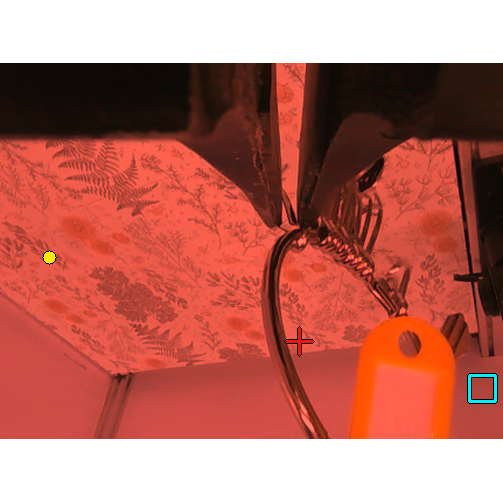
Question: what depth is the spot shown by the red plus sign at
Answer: about 75.5cm

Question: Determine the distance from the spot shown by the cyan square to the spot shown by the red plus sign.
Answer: about 30.2cm

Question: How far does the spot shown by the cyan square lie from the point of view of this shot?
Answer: about 68.8cm

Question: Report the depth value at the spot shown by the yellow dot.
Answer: about 67.3cm

